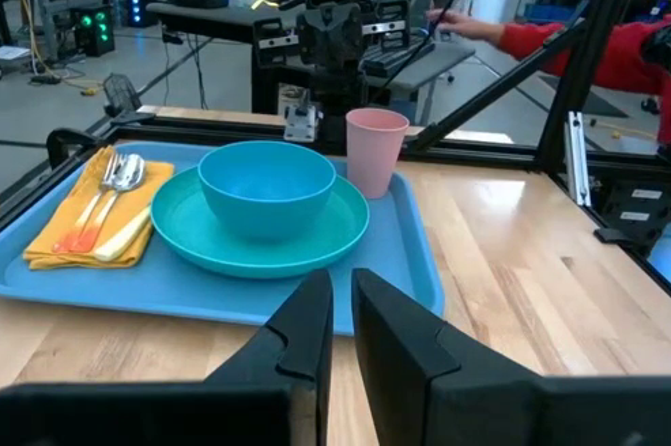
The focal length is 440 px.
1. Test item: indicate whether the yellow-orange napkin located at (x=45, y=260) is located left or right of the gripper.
left
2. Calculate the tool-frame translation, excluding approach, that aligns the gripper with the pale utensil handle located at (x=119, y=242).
7.7 in to the left, 5.3 in down
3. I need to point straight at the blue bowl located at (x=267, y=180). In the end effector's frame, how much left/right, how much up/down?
1.8 in to the left, 3.8 in down
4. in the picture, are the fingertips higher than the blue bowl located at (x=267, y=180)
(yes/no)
no
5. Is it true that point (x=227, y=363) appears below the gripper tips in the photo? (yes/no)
yes
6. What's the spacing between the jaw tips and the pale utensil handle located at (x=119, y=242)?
15.6 in
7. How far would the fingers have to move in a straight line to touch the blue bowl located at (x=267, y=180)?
16.8 in
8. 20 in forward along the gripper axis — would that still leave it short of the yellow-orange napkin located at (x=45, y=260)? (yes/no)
no
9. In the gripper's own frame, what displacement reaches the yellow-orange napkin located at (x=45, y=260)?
10.2 in to the left, 5.6 in down, 11.5 in forward
